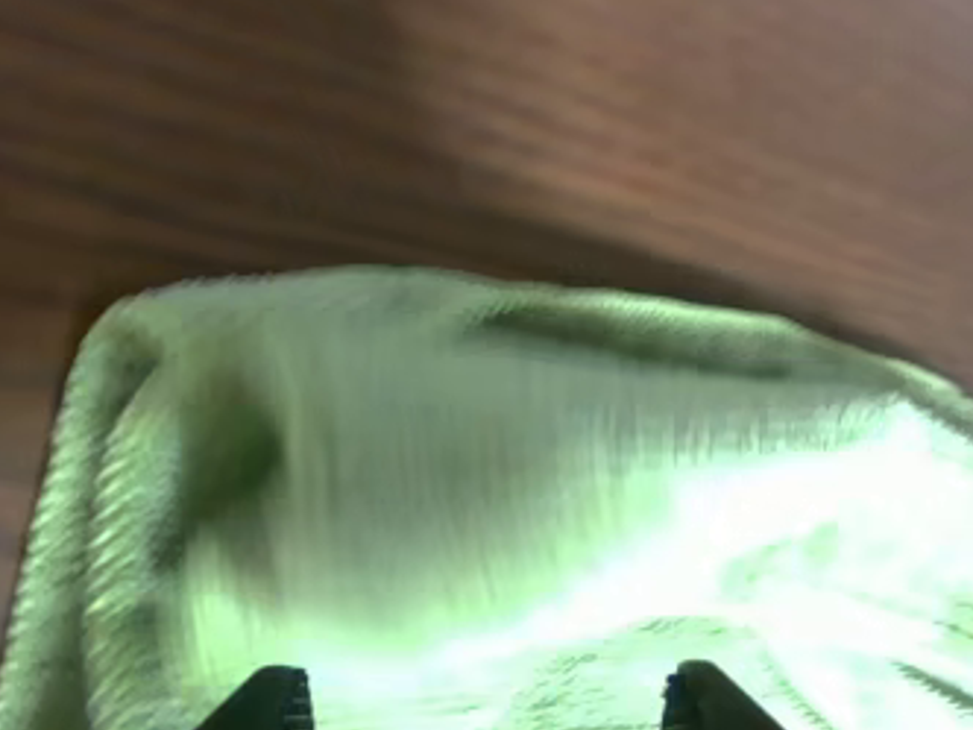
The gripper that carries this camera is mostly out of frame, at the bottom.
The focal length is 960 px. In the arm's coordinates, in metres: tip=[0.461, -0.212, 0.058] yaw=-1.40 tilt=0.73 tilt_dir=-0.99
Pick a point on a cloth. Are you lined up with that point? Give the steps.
Cloth: at (452, 488)
Where the gripper would land, going straight down: (236, 557)
Offset right in the image ≈ 0.034 m
Offset up in the image ≈ 0.006 m
Image right, in the arm's axes = (cos(yaw), sin(yaw)) = (cos(-1.40), sin(-1.40)) = (0.170, -0.985)
Image up, in the arm's axes = (-sin(yaw), cos(yaw)) = (0.985, 0.170)
Move = offset right × image right + offset up × image up = 0.034 × (0.170, -0.985) + 0.006 × (0.985, 0.170) = (0.012, -0.032) m
New position = tip + move = (0.461, -0.212) + (0.012, -0.032) = (0.473, -0.244) m
Length of the move = √(0.012² + (-0.032)²) = 0.034 m
Lined up (within 0.02 m)? 0.034 ≥ 0.02, so no
